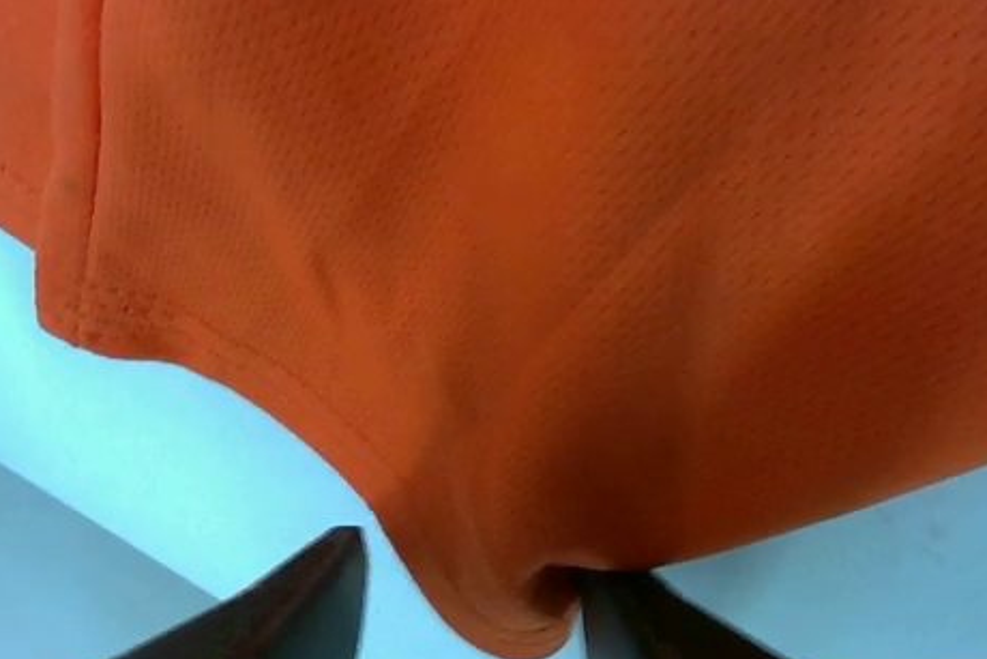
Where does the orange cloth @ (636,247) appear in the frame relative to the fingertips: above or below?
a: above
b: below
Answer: a
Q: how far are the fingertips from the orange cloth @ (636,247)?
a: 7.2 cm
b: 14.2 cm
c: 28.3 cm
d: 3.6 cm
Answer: a
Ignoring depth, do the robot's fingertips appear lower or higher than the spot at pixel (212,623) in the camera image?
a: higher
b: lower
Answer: a
